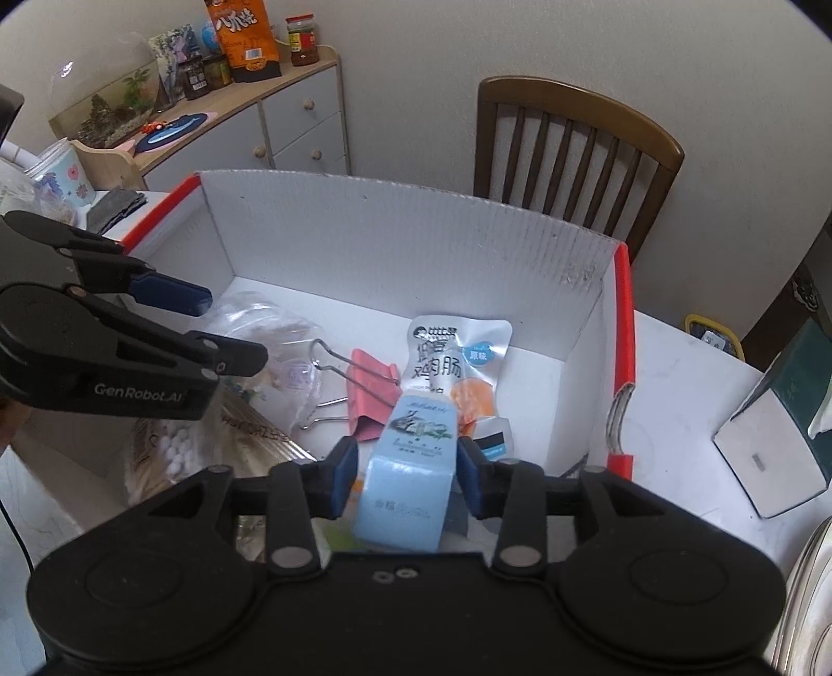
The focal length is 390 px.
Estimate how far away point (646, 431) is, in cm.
22.6
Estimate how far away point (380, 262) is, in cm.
24.3
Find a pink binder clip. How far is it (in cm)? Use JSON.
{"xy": [372, 388], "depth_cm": 22.1}
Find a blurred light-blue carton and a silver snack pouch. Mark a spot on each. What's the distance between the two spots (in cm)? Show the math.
Blurred light-blue carton: pixel (410, 478), depth ≈ 13.1 cm
Silver snack pouch: pixel (455, 358), depth ≈ 23.7 cm
Gap in the image plane ≈ 5.0 cm
Depth gap = 23.7 - 13.1 = 10.6 cm
Distance = √(gap in the image plane² + depth gap²) = √(5.0² + 10.6²) = 11.7 cm
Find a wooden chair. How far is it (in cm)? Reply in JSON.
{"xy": [582, 101], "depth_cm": 60.9}
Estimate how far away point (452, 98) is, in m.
0.75
